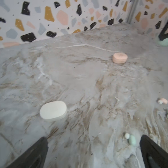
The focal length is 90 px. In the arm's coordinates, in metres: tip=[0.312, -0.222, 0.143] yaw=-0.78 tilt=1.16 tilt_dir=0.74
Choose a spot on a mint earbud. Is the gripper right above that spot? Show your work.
Mint earbud: at (132, 139)
Spot straight below the gripper: (85, 158)
Offset right in the image ≈ 0.103 m
Offset up in the image ≈ 0.032 m
Image right, in the arm's axes = (cos(yaw), sin(yaw)) = (cos(-0.78), sin(-0.78)) = (0.711, -0.703)
Image up, in the arm's axes = (-sin(yaw), cos(yaw)) = (0.703, 0.711)
Move = offset right · image right + offset up · image up = 0.103 · (0.711, -0.703) + 0.032 · (0.703, 0.711) = (0.096, -0.050) m
New position = tip + move = (0.312, -0.222) + (0.096, -0.050) = (0.408, -0.272) m
Length of the move = √(0.096² + (-0.050)²) = 0.108 m
Lined up (within 0.02 m)? 0.108 ≥ 0.02, so no
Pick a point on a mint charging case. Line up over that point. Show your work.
Mint charging case: at (166, 40)
Spot straight below the gripper: (85, 158)
Offset right in the image ≈ 0.217 m
Offset up in the image ≈ 0.250 m
Image right, in the arm's axes = (cos(yaw), sin(yaw)) = (cos(-0.78), sin(-0.78)) = (0.711, -0.703)
Image up, in the arm's axes = (-sin(yaw), cos(yaw)) = (0.703, 0.711)
Move = offset right · image right + offset up · image up = 0.217 · (0.711, -0.703) + 0.250 · (0.703, 0.711) = (0.330, 0.025) m
New position = tip + move = (0.312, -0.222) + (0.330, 0.025) = (0.642, -0.197) m
Length of the move = √(0.330² + 0.025²) = 0.331 m
Lined up to begin with (within 0.02 m)? 0.331 ≥ 0.02, so no
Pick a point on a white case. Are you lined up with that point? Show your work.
White case: at (53, 110)
Spot straight below the gripper: (85, 158)
Offset right in the image ≈ -0.080 m
Offset up in the image ≈ 0.084 m
Image right, in the arm's axes = (cos(yaw), sin(yaw)) = (cos(-0.78), sin(-0.78)) = (0.711, -0.703)
Image up, in the arm's axes = (-sin(yaw), cos(yaw)) = (0.703, 0.711)
Move = offset right · image right + offset up · image up = -0.080 · (0.711, -0.703) + 0.084 · (0.703, 0.711) = (0.002, 0.116) m
New position = tip + move = (0.312, -0.222) + (0.002, 0.116) = (0.314, -0.106) m
Length of the move = √(0.002² + 0.116²) = 0.116 m
Lined up (within 0.02 m)? 0.116 ≥ 0.02, so no
